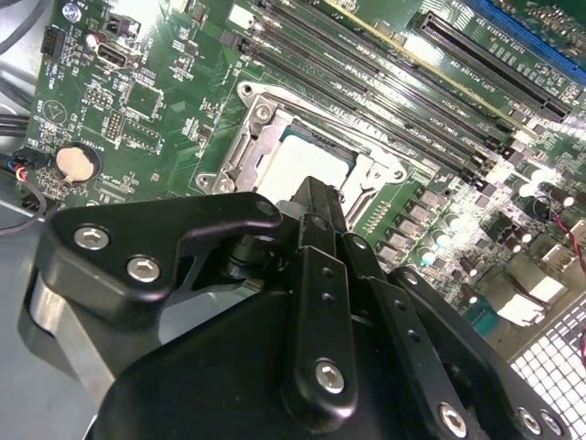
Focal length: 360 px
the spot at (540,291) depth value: 0.21 meters.
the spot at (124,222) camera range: 0.08 meters.
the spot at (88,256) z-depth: 0.07 meters.
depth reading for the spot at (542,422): 0.08 meters.
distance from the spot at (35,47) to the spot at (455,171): 0.24 meters.
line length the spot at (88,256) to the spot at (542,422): 0.10 meters.
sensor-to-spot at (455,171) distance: 0.20 meters.
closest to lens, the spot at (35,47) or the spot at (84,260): The spot at (84,260).
